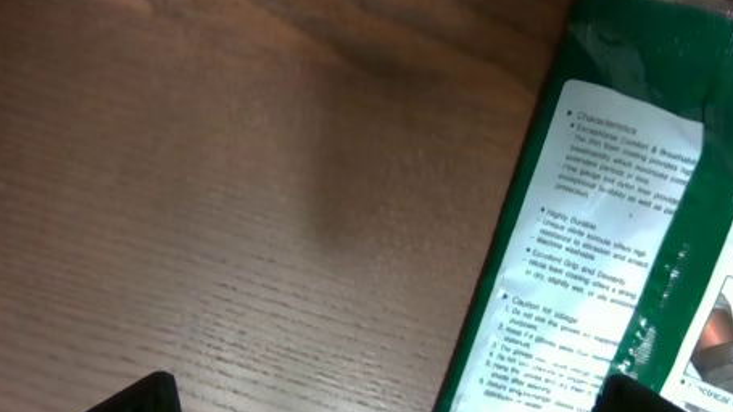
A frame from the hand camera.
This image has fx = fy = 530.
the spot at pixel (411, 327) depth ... 20 centimetres
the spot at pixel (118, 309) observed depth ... 20 centimetres
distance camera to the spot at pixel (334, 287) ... 20 centimetres
